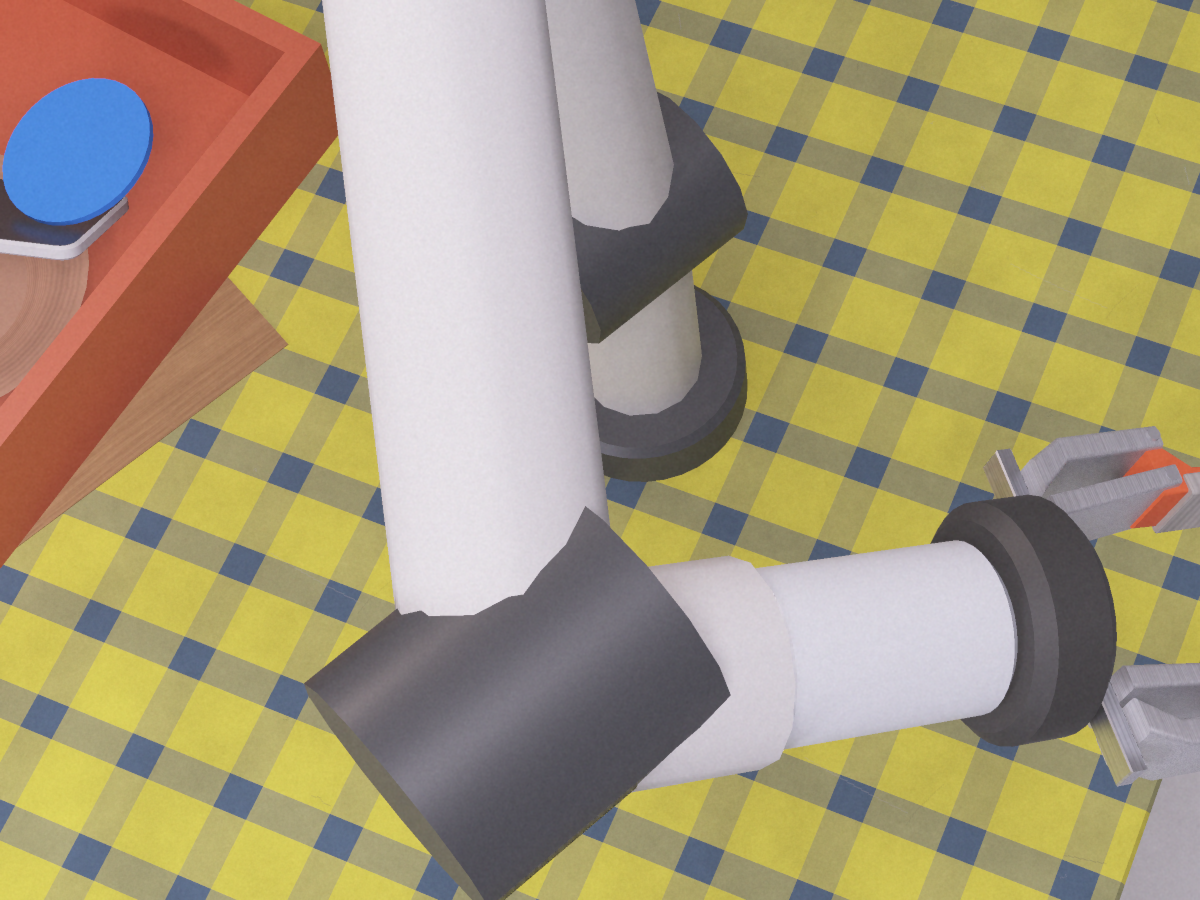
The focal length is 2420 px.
Q: Range to the coaster at pixel [77, 151]?
A: 1.26 m
Q: Camera distance of the surface at [876, 544]?
A: 1.20 m
Q: How far are the coaster at pixel [77, 151] and the surface at [745, 781] from each other?
A: 0.48 m
Q: Say how far the surface at [421, 739] is from the surface at [876, 544].
A: 0.60 m
Q: Camera-to-surface at [197, 90] range?
A: 1.35 m
Q: What depth would a depth sensor at the camera report for the surface at [745, 781]?
A: 1.15 m
Q: Depth to the surface at [242, 86], please.
A: 1.34 m
